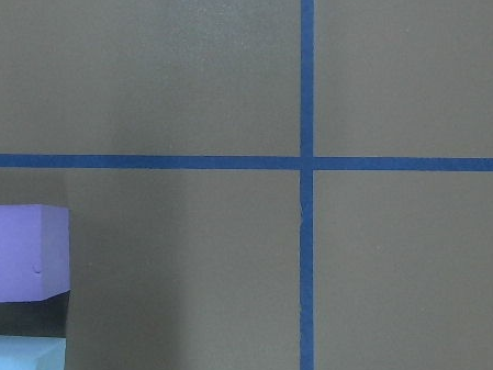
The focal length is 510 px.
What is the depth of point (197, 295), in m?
0.377
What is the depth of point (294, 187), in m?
0.384
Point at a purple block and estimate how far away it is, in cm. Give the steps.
Position in the image: (6, 255)
Edge pixels: (5, 206), (6, 302)
Size in the image = sqrt((6 - 5)**2 + (302 - 206)**2) = 96 px
Actual size ~ 6.0 cm
Depth = focal length * actual size / size in the image = 510 * 6.0 / 96 = 31.9 cm
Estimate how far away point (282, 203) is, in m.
0.383
